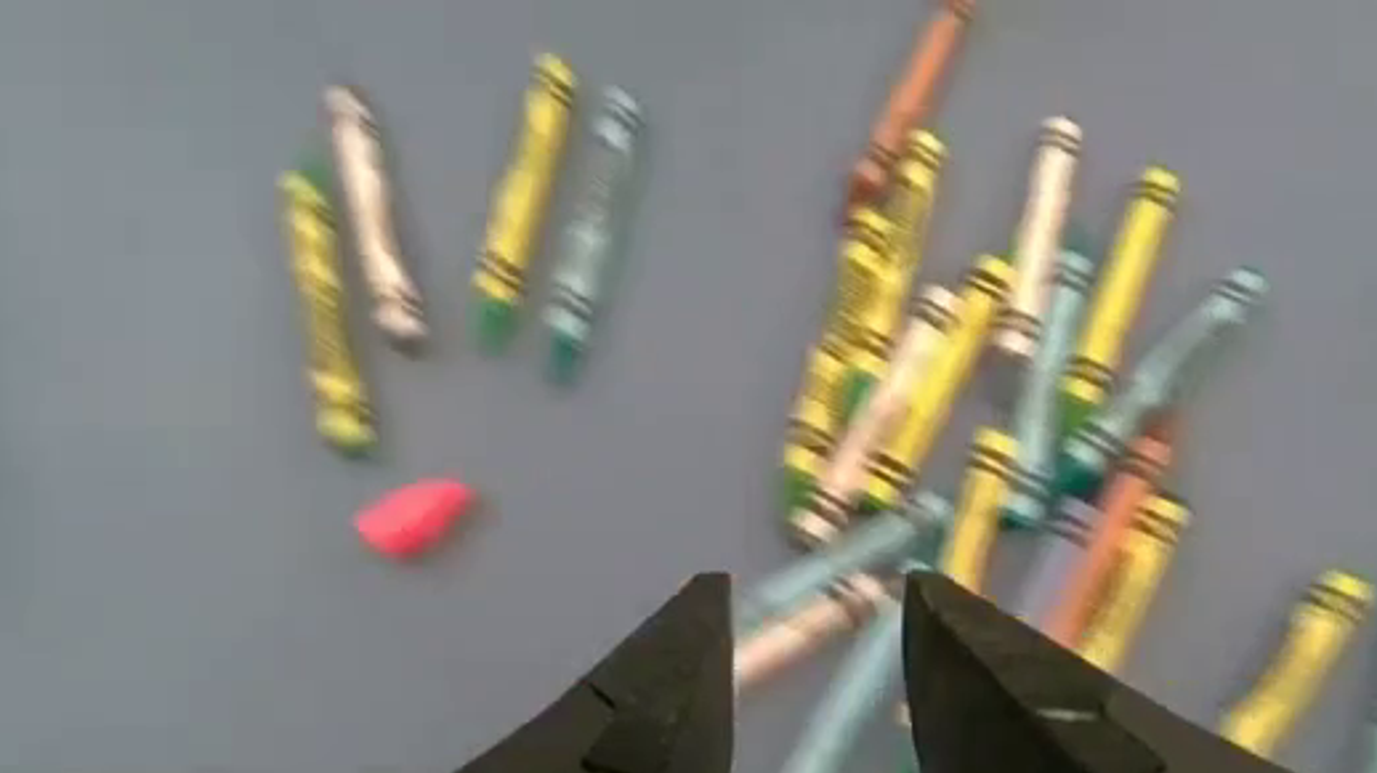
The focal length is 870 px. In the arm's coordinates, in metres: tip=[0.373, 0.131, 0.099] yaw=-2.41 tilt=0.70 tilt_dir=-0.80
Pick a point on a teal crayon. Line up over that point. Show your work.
Teal crayon: pixel (1163, 373)
Where the gripper would land: (801, 696)
Error right in the picture ≈ 0.095 m
Error up in the picture ≈ 0.081 m
Picture right, in the arm's axes = (cos(yaw), sin(yaw)) = (cos(-2.41), sin(-2.41)) = (-0.744, -0.668)
Picture up, in the arm's axes = (-sin(yaw), cos(yaw)) = (0.668, -0.744)
Move = error right × picture right + error up × picture up = 0.095 × (-0.744, -0.668) + 0.081 × (0.668, -0.744) = (-0.017, -0.124) m
Goal = tip + move = (0.373, 0.131) + (-0.017, -0.124) = (0.356, 0.007) m
Length of the move = √((-0.017)² + (-0.124)²) = 0.125 m
Lined up already (within 0.02 m)? 0.125 ≥ 0.02, so no
